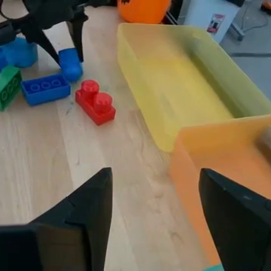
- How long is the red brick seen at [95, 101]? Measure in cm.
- Maybe 6 cm.
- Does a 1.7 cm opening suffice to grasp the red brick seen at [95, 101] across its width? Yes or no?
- no
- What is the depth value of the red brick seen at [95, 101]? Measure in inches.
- The red brick seen at [95, 101] sits about 13 in away.
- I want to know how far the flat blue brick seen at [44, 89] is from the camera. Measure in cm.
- Maybe 35 cm.
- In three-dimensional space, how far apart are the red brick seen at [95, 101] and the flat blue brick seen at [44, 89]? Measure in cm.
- About 8 cm.
